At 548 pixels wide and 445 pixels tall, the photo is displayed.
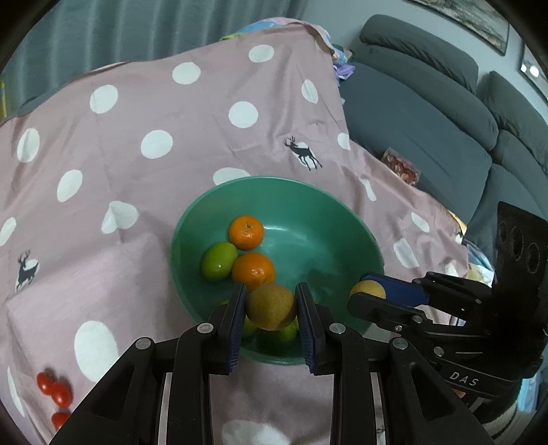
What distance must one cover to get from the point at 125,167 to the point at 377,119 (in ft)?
2.199

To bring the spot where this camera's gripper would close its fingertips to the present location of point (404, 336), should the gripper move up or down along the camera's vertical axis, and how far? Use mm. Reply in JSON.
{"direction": "down", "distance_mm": 27}

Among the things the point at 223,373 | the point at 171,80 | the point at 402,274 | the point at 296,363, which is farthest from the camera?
the point at 171,80

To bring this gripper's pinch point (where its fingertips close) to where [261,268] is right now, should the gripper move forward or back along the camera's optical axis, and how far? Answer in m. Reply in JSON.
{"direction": "forward", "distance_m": 0.078}

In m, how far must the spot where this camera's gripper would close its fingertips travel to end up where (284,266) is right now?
0.134

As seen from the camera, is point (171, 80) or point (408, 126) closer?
point (171, 80)

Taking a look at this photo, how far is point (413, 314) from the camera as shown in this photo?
10.2 centimetres

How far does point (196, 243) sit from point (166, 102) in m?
0.354

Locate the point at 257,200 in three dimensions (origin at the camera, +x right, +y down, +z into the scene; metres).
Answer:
(-0.018, -0.042, 0.260)

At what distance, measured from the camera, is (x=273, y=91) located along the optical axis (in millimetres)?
416

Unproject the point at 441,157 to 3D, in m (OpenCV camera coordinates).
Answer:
(0.520, -0.235, 0.460)

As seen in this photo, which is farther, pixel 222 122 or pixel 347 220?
pixel 222 122

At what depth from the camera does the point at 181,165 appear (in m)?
0.346

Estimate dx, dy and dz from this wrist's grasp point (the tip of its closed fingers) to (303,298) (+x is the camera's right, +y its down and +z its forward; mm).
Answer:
(16, -3, -29)

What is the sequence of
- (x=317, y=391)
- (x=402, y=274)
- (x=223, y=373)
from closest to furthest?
1. (x=223, y=373)
2. (x=317, y=391)
3. (x=402, y=274)

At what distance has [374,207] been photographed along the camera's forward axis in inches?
16.73

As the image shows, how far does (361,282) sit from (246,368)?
12.9 centimetres

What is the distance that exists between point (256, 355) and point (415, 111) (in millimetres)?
783

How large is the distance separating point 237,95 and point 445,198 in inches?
24.47

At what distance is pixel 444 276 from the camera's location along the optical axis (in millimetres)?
140

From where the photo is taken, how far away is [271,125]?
0.433 metres

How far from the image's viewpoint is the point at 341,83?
0.565 m

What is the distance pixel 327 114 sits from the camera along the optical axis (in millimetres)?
489

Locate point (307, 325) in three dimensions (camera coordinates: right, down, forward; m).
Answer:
(0.015, 0.039, 0.083)

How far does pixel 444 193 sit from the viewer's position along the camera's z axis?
17.94 inches

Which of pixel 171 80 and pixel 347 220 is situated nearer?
pixel 347 220

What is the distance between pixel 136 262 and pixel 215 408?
6.67 inches
